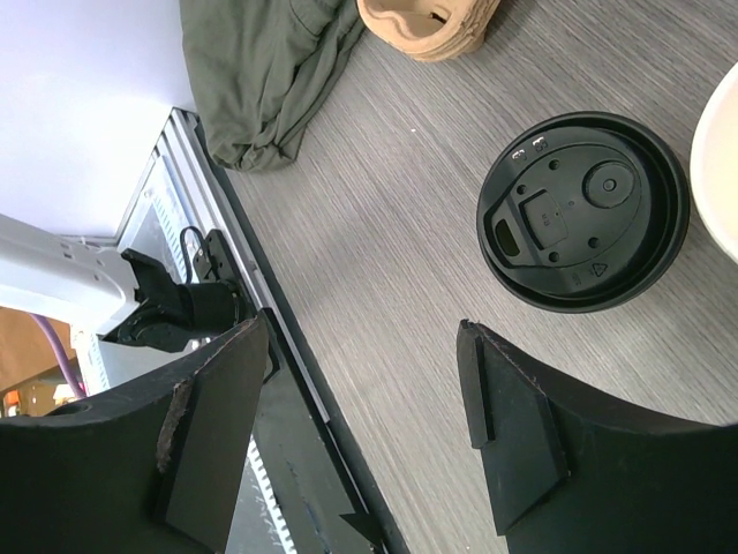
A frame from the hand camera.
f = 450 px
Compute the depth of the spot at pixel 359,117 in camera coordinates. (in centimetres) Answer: 40.3 cm
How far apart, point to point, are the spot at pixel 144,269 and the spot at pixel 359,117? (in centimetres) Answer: 24.8 cm
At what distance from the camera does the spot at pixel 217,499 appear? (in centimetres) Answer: 10.5 cm
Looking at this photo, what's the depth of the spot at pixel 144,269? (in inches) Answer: 16.9 in
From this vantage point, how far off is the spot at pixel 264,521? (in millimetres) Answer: 500 mm
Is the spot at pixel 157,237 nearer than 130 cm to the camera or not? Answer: yep
